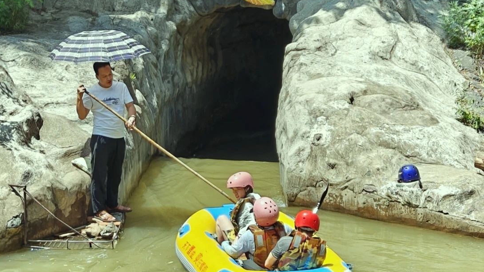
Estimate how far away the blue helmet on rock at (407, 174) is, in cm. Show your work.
Endpoints: (397, 176), (420, 176)
Real span ≈ 24.6 cm
Span in pixels = 420 − 397 = 23 px
Focal length ≈ 670 px
Distance from the camera = focal length × real span ÷ span in pixels = 670 × 24.6 ÷ 23 = 716.6 cm
